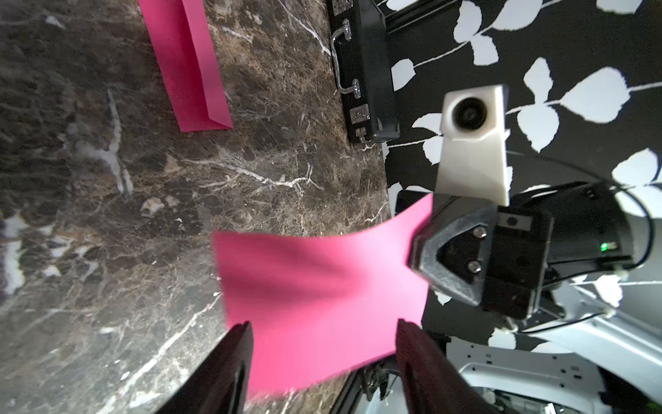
### How far would the fingers have to move in a straight line to touch the pink paper near <176, 20>? Use inches.
Approximately 10.6 inches.

